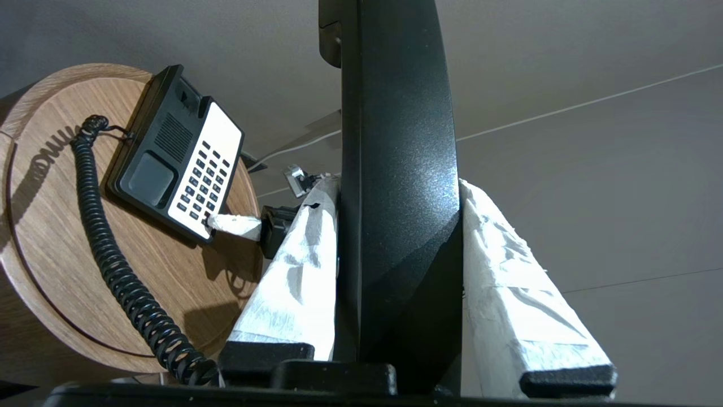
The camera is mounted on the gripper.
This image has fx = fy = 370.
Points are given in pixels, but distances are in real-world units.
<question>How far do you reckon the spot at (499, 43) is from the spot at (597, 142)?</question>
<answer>about 0.424 m</answer>
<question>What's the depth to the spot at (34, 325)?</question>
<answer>about 0.333 m</answer>
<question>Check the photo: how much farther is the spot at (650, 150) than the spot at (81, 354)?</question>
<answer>about 0.531 m</answer>
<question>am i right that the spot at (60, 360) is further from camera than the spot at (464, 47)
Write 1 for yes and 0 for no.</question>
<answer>0</answer>
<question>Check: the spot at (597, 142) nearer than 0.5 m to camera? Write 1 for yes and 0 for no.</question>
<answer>0</answer>
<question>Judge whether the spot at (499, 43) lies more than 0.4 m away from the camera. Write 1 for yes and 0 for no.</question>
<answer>1</answer>
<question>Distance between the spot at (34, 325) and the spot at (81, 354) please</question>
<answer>about 0.047 m</answer>
